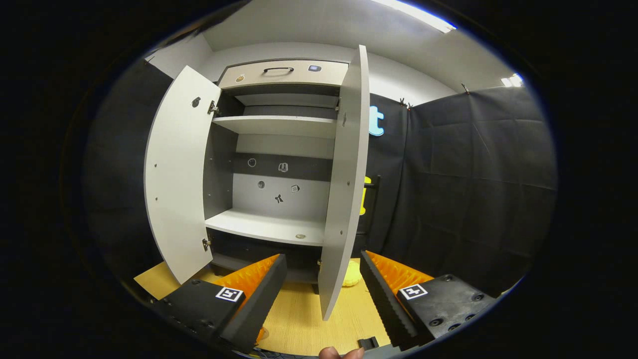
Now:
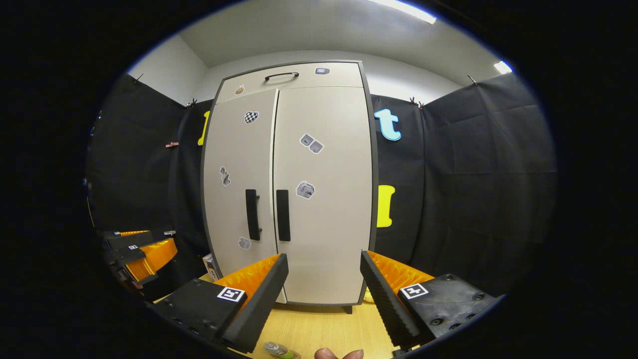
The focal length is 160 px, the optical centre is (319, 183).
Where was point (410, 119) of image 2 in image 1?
[396, 118]
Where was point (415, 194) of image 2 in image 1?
[390, 188]
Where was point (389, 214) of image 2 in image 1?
[363, 203]
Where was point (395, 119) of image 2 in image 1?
[380, 117]
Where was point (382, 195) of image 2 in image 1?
[358, 186]
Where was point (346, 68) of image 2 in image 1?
[336, 67]
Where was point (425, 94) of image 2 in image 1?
[415, 96]
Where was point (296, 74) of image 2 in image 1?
[291, 69]
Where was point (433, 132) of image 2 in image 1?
[416, 133]
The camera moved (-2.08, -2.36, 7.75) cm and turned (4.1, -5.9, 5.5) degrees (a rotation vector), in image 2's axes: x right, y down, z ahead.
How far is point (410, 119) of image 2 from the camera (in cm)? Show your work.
In image 1: (396, 118)
Lens distortion: too large to triangulate
Depth by eye ~ 104.8 cm
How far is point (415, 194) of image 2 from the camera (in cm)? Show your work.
In image 1: (390, 188)
Lens distortion: too large to triangulate
Depth by eye ~ 102.8 cm
